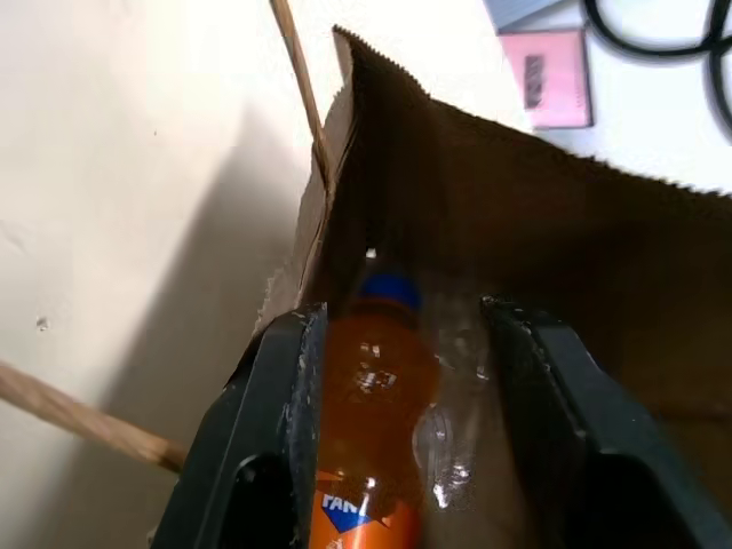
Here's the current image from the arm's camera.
From the lens, point column 604, row 373 is about 6.7 centimetres away.
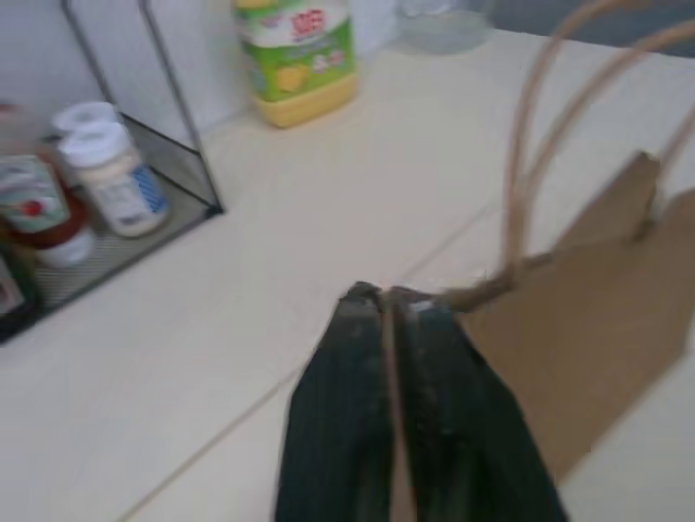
From the lens, point column 57, row 275 is about 40.1 centimetres away.
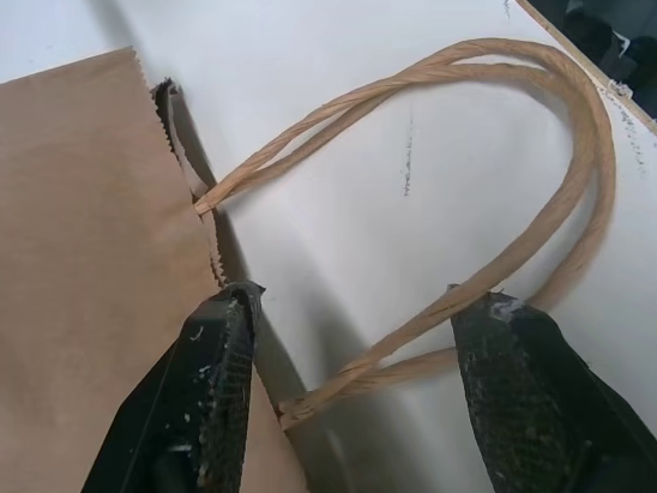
From the lens, point column 331, row 232 is about 12.9 centimetres away.
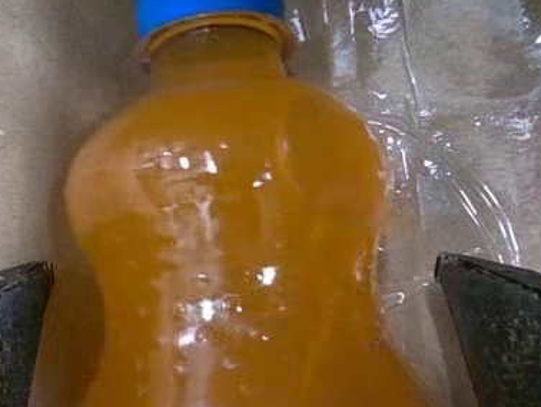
From the lens, point column 46, row 93 is about 11.0 centimetres away.
